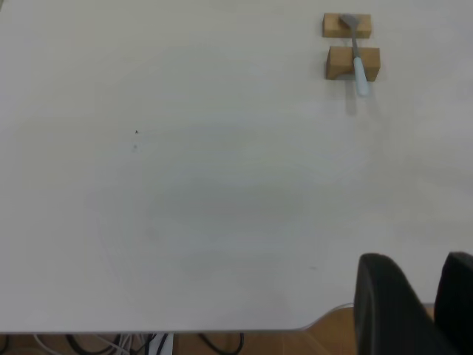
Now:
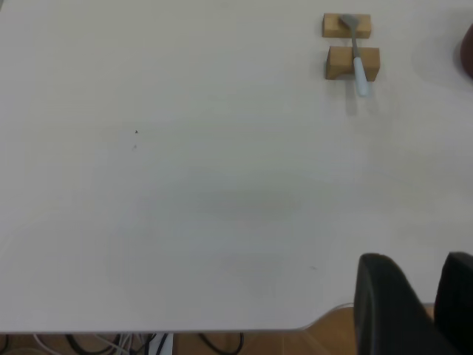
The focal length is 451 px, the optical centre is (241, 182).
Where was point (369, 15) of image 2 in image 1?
[369, 15]
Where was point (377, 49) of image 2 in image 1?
[377, 49]
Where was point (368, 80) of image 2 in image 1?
[368, 80]
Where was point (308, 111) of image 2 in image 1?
[308, 111]
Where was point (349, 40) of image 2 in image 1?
[350, 40]
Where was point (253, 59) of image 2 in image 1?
[252, 59]
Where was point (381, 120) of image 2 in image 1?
[381, 120]
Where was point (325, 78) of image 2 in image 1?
[325, 77]
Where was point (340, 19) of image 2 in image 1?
[340, 19]
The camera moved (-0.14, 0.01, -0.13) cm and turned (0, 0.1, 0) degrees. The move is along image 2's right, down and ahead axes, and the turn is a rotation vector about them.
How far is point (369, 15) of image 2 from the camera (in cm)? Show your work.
In image 1: (369, 15)
Lens distortion: small
Corrected for the turn = (369, 15) rotated by (0, -0.1, 0) degrees = (368, 15)
Shift in x = 368 - 369 = -1 px, too small to triangulate
Depth ≈ 61.1 cm
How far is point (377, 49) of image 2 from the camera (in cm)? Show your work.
In image 1: (377, 49)
Lens distortion: small
Corrected for the turn = (377, 49) rotated by (0, -0.1, 0) degrees = (376, 49)
Shift in x = 376 - 377 = -1 px, too small to triangulate
Depth ≈ 57.0 cm
